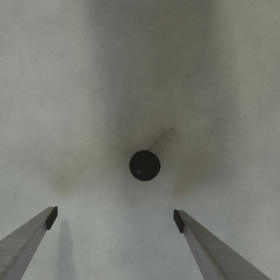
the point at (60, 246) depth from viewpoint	6 inches
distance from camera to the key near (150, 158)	6 inches
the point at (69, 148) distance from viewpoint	6 inches
